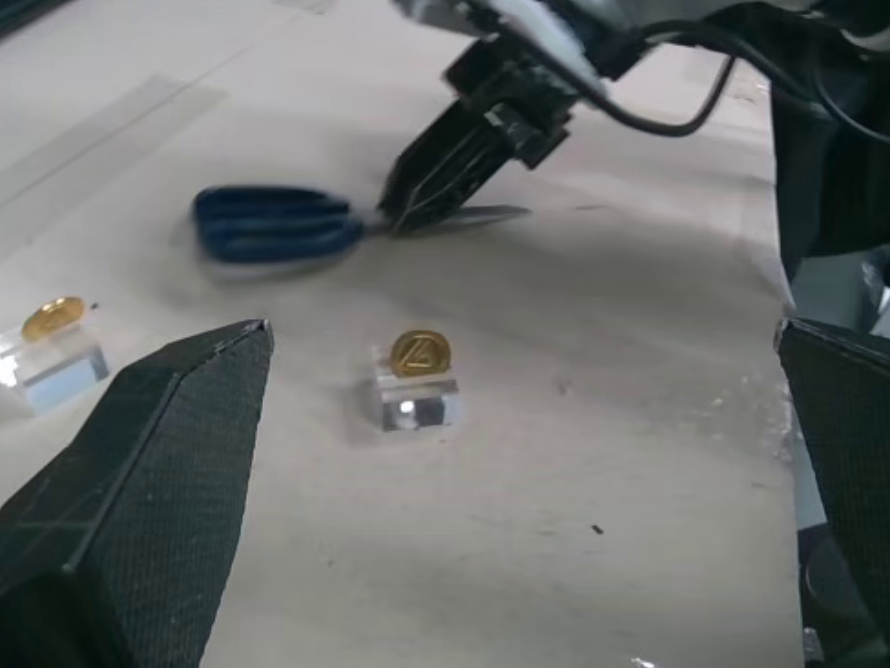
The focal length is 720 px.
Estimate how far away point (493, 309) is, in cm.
32.8
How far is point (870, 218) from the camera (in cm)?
84.3
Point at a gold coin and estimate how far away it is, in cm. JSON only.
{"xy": [420, 354], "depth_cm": 27.6}
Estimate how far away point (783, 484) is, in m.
0.271
